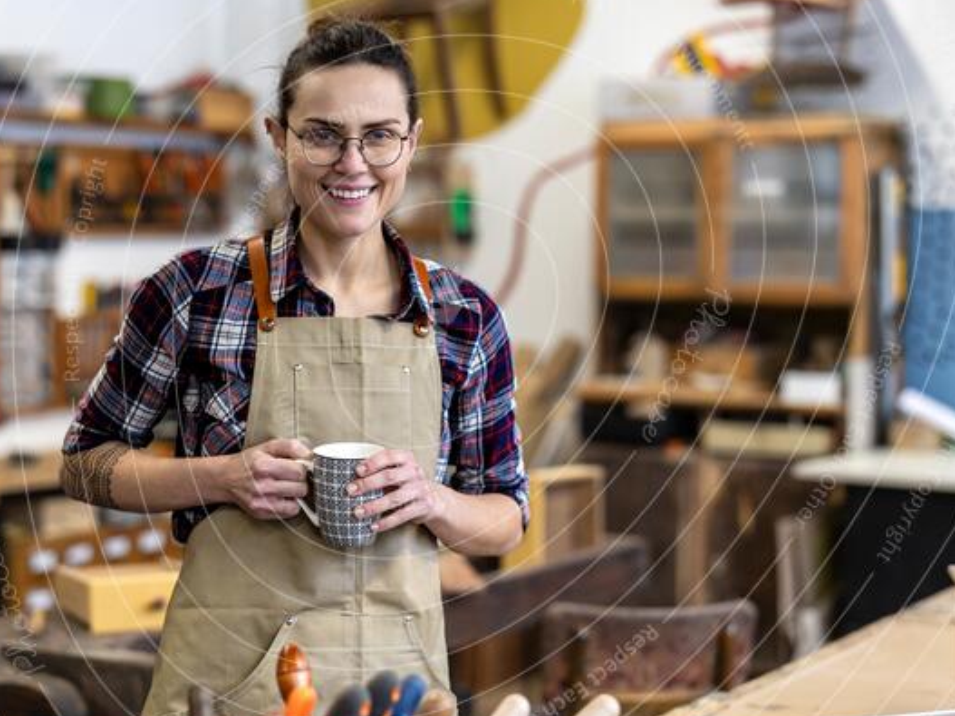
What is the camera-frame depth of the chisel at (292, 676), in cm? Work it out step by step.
Edges: (292, 643), (286, 702)
True size across the view ~ 6.7 cm
Size in pixels = sqrt((292 - 286)**2 + (702 - 643)**2) = 59 px
Focal length ~ 1620 px
Distance = focal length * true size / size in pixels = 1620 * 6.7 / 59 = 184.0 cm
